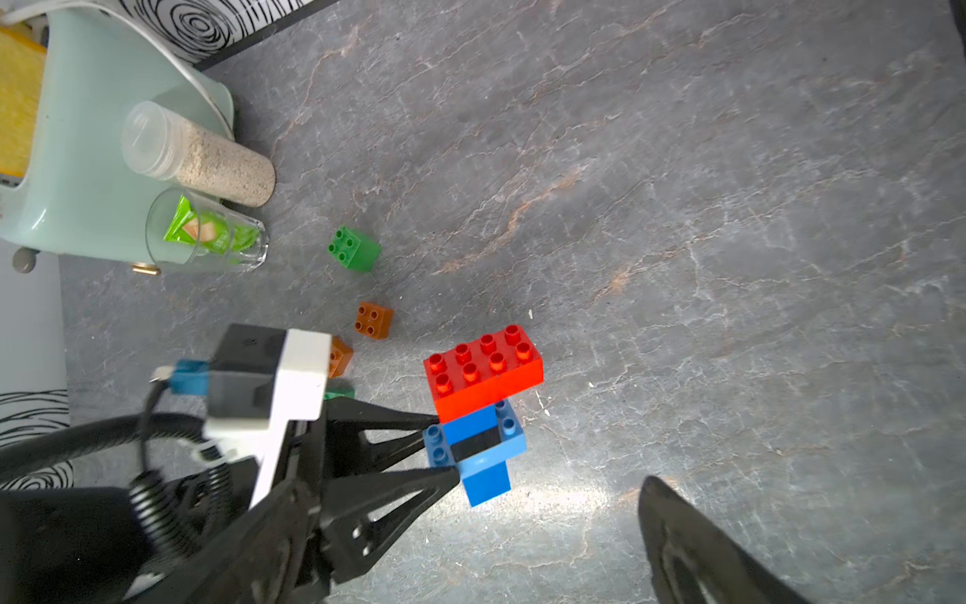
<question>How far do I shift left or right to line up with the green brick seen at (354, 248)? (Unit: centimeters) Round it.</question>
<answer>12 centimeters to the left</answer>
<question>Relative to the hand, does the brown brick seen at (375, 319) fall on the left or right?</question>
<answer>left</answer>
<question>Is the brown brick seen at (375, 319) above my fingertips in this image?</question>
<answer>yep</answer>
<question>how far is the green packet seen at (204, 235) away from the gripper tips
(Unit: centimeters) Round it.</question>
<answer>40 centimeters</answer>
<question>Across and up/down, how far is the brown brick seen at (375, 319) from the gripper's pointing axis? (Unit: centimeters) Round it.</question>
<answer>11 centimeters to the left; 9 centimeters down</answer>
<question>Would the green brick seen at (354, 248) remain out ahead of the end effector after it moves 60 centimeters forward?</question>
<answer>nope</answer>
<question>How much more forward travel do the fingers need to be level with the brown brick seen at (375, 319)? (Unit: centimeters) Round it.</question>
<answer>25 centimeters</answer>
